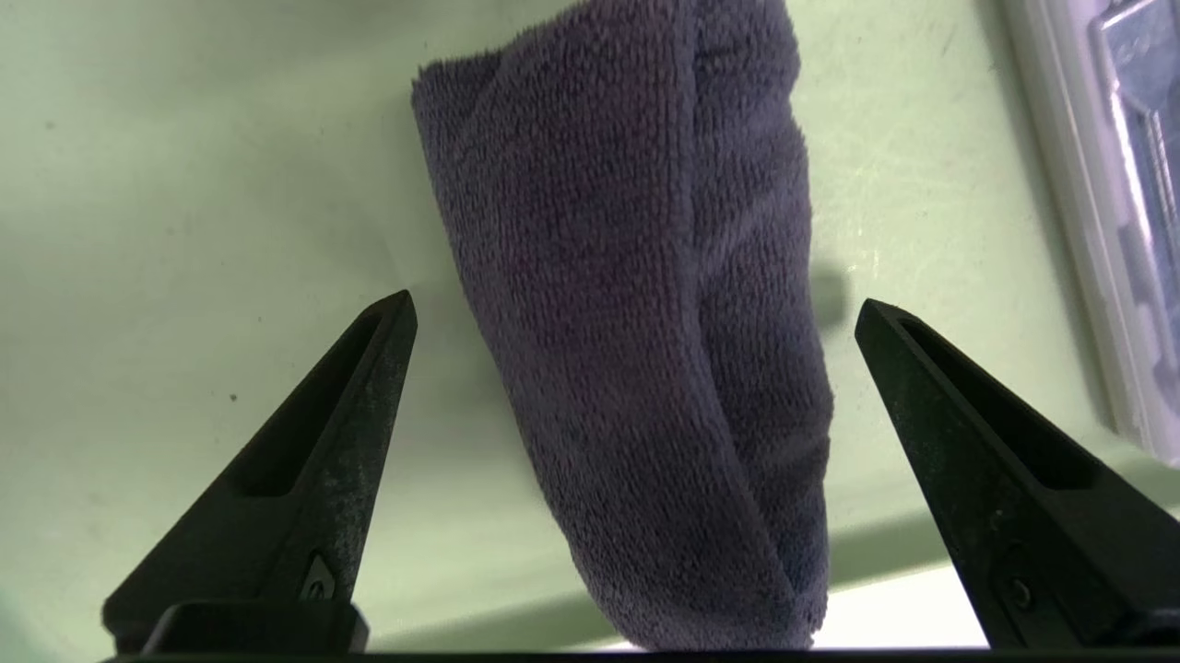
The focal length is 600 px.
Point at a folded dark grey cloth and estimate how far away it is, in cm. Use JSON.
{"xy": [646, 367], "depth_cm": 8.5}
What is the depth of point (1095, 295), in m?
0.126
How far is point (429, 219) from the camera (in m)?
0.125
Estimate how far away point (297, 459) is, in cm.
8.1
